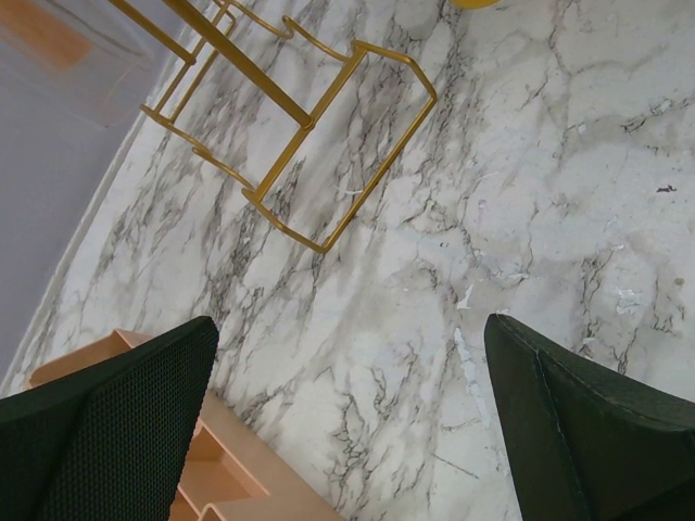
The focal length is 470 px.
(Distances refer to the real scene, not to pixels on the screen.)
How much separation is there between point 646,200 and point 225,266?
0.342 m

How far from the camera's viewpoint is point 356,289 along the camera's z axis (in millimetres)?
349

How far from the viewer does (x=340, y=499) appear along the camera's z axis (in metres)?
0.304

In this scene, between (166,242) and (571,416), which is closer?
(571,416)

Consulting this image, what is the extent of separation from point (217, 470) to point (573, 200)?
30.4 cm

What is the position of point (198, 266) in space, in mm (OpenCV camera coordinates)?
(-145, 6, 468)

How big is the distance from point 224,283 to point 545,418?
37.3 centimetres

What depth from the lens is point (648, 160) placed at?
259 mm

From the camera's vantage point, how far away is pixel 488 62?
1.133ft

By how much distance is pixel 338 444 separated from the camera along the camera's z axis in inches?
12.48

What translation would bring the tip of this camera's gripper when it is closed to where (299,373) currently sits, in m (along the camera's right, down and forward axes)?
(-0.037, 0.065, 0.206)

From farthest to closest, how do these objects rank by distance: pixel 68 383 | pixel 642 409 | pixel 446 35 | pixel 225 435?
pixel 446 35 > pixel 225 435 > pixel 68 383 > pixel 642 409

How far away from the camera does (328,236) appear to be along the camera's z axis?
383 mm

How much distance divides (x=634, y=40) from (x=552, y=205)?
0.389ft

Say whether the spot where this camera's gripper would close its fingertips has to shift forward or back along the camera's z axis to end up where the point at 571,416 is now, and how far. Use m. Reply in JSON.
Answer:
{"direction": "back", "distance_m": 0.063}

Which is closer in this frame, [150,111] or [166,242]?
[166,242]

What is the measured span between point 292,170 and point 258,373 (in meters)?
0.182

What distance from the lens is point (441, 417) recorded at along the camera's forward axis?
28.2 cm

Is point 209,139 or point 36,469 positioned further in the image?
point 209,139

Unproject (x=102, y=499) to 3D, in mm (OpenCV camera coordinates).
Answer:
(-45, 44, 88)

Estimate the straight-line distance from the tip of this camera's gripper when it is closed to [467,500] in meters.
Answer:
0.172

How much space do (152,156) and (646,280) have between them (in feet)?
1.808

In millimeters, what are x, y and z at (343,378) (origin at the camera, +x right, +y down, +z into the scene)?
(-2, 83, 332)

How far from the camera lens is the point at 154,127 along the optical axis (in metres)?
0.617

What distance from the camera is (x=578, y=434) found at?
8.3cm

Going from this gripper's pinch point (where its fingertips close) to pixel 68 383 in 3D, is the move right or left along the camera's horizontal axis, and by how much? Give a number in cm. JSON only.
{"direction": "left", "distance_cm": 5.5}

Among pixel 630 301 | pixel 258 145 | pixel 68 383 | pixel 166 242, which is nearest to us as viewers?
pixel 68 383
